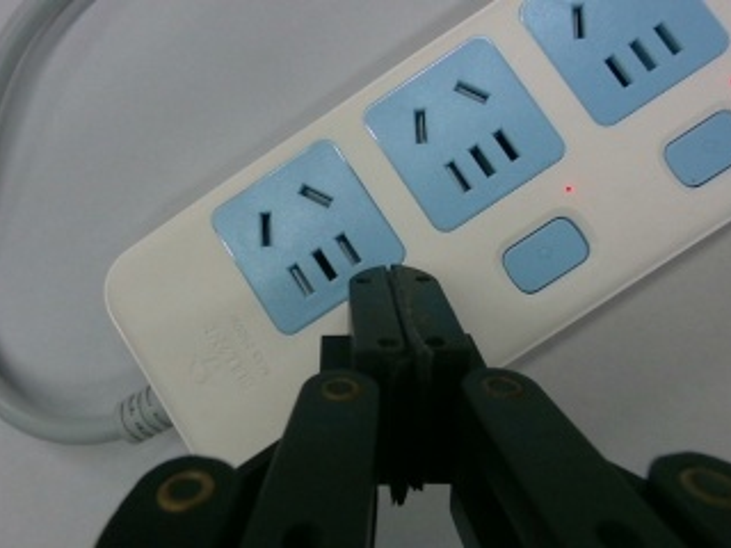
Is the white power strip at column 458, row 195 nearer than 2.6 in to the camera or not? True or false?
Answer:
False.
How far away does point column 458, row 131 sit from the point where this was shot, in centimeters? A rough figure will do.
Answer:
11 cm.
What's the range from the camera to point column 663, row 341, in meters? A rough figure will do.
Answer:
It's roughly 0.14 m from the lens.
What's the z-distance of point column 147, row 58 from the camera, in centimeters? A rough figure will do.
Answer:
Somewhere near 15 cm.
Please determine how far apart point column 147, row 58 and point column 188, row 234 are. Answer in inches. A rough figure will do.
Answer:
Roughly 3 in.
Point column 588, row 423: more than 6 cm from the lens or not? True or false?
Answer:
True.
